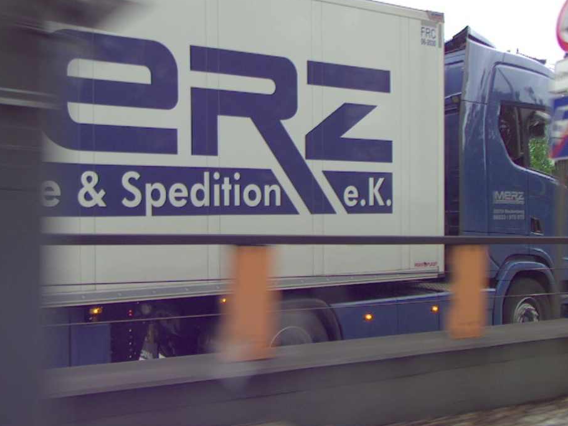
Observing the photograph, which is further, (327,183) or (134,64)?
(327,183)

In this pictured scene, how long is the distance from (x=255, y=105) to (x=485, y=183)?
11.5 ft

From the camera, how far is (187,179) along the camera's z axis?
5402 mm

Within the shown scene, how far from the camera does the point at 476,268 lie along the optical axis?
504cm

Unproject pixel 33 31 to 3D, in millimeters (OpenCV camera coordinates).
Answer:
(-902, -633, 2115)

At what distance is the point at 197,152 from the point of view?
5.47 metres

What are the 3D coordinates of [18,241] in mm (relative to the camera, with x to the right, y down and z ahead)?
(-977, 101, 2143)

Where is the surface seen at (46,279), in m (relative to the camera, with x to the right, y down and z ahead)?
(-0.87, 0.23, 2.16)

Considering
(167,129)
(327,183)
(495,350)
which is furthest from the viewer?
(327,183)

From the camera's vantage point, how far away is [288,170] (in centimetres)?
602

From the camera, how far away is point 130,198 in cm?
508

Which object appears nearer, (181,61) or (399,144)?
(181,61)

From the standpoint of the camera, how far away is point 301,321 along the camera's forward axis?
6.18 metres

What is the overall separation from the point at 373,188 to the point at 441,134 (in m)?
1.36

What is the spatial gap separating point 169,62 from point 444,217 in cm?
384

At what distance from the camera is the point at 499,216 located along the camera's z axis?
8.16 metres

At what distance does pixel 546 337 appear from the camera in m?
5.51

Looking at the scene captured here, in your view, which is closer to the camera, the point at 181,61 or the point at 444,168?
the point at 181,61

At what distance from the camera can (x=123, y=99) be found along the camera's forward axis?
5.04 m

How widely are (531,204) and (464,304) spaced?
4.14m

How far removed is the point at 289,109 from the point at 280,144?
1.13ft

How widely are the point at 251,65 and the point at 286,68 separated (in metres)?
0.40

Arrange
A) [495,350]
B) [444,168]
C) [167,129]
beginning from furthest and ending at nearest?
[444,168], [167,129], [495,350]
